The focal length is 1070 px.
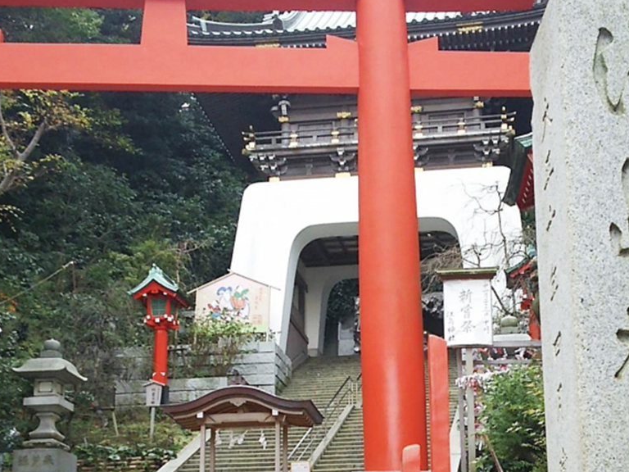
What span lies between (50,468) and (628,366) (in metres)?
8.55

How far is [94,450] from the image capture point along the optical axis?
13.7 metres

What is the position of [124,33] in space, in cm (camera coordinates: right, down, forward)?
(-454, -483, 2553)

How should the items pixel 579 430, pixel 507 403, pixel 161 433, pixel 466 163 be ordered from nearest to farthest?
pixel 579 430 < pixel 507 403 < pixel 161 433 < pixel 466 163

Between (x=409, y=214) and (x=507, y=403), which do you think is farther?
(x=409, y=214)

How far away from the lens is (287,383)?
18.6 meters

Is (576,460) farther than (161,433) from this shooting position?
No

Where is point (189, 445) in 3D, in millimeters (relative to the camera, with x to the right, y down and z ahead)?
(-1580, 2646, 13700)

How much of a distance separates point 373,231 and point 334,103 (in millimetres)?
10758

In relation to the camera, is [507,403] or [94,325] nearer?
[507,403]

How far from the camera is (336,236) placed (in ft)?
68.4

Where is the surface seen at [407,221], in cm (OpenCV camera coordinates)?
(81, -13, 938)

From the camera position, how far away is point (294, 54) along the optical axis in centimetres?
977

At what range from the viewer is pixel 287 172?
19855 millimetres

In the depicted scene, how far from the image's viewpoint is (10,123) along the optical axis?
17.1 m

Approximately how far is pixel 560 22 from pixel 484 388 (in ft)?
15.4

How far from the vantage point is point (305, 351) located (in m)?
22.1

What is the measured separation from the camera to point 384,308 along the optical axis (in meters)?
9.10

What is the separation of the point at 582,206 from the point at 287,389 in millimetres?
14371

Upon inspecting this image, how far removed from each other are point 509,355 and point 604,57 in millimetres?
7150

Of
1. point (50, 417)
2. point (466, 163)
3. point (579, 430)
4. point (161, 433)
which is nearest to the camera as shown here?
point (579, 430)

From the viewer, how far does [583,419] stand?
13.1 ft

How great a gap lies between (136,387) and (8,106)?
7.30 meters
